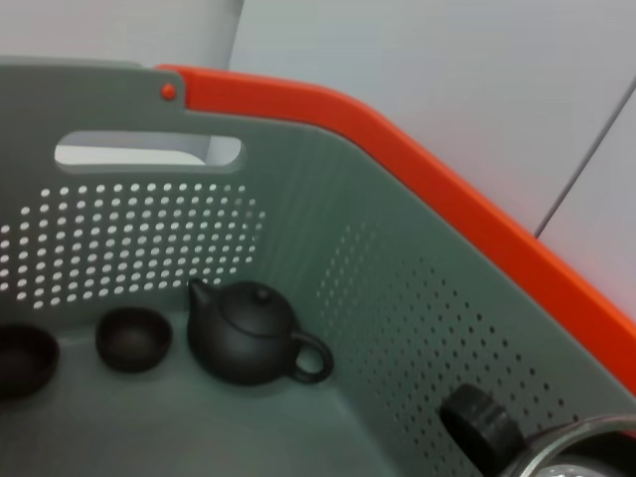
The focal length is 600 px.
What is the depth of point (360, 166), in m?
0.38
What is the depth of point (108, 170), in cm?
34.8
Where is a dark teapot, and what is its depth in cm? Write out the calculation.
Location: (248, 336)
Edges: (188, 331), (306, 335)
Size in pixels = √((306 - 188)² + (335 - 331)²) = 118 px
Actual size ≈ 8.0 cm
Distance = focal length · actual size / size in pixels = 600 · 8.0 / 118 = 40.7 cm
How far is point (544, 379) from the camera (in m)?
0.30
